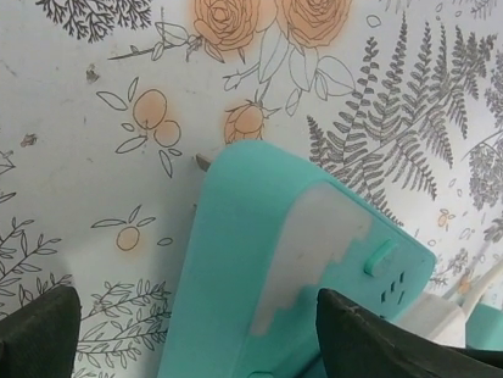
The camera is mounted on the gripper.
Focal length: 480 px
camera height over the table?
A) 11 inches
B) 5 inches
B)

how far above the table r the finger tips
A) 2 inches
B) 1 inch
B)

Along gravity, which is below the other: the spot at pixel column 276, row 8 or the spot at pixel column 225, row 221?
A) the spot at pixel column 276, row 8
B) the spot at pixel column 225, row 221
A)

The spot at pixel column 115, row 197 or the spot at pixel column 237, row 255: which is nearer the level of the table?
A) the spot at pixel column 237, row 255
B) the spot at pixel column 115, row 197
B)

